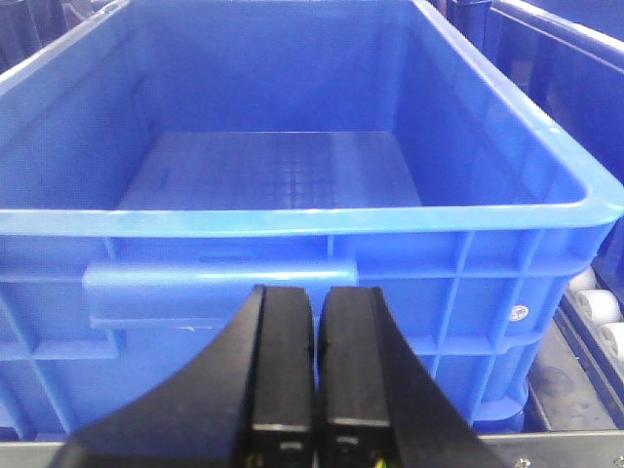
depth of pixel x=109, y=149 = 0.441 m.
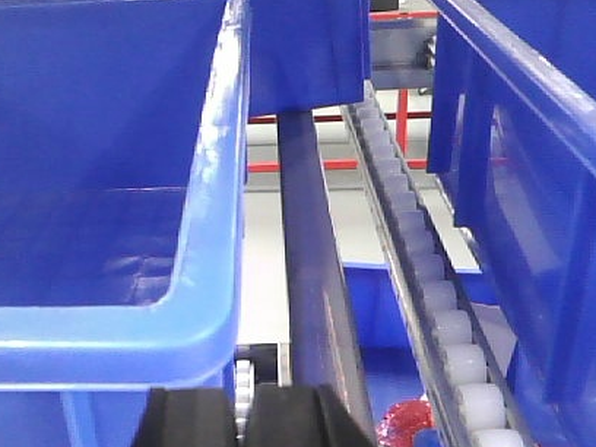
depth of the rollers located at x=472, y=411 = 0.405 m.
